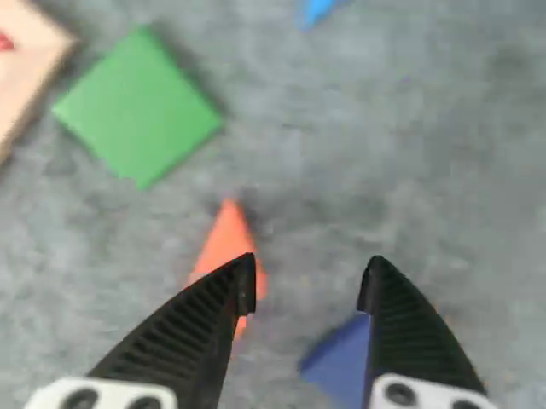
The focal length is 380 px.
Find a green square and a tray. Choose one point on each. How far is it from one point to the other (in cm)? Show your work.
Green square: at (136, 107), depth ≈ 11.5 cm
Tray: at (26, 50), depth ≈ 11.0 cm
Offset in the image plane ≈ 3.4 cm
Depth offset = 11.5 - 11.0 = 0.5 cm
Straight-line distance = sqrt(offset in the image plane^2 + depth offset^2) = sqrt(3.4^2 + 0.5^2) = 3.4 cm
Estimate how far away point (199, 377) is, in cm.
8.0
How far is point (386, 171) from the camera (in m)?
0.138
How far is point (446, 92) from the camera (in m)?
0.131
